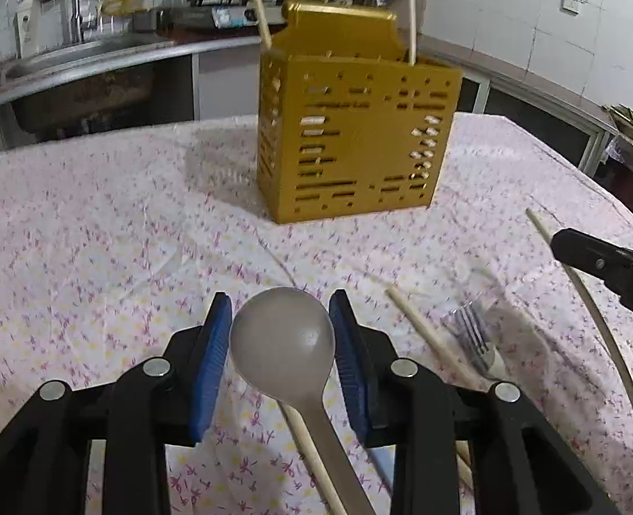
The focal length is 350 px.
How much farther into the scene does the spot at pixel (x=465, y=72) lie than the spot at pixel (x=346, y=108) (cm)? Answer in JSON. -> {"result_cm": 92}
Give the range difference of the spot at pixel (x=341, y=44) relative to the spot at pixel (x=547, y=394). Give it in cm. Answer in JSON. -> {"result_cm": 8}
How far is the spot at pixel (x=482, y=108) from where the picture was taken (cm)? Answer in JSON. -> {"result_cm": 118}
is the spot at pixel (x=7, y=230) nearer to camera compared to the spot at pixel (x=56, y=163)
Answer in JSON. -> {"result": true}
Tell me how far it is between the spot at pixel (x=341, y=44) and the spot at pixel (x=465, y=72). Give it in cm. Answer in JSON. -> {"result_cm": 118}
